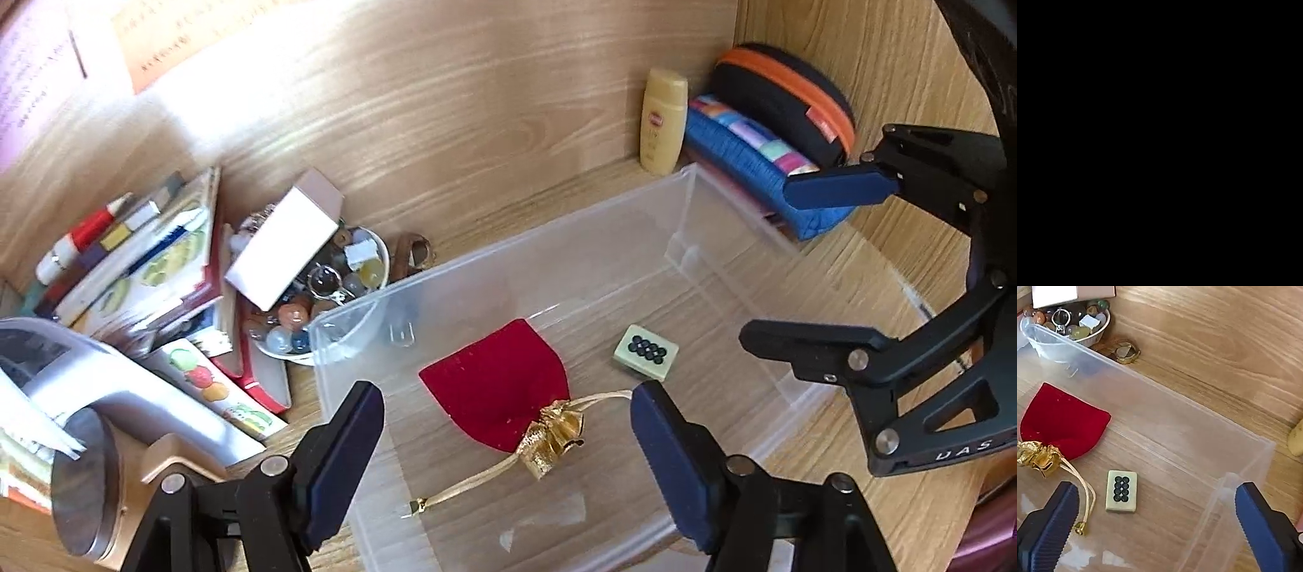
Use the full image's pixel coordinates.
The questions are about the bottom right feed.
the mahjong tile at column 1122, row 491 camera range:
21 cm
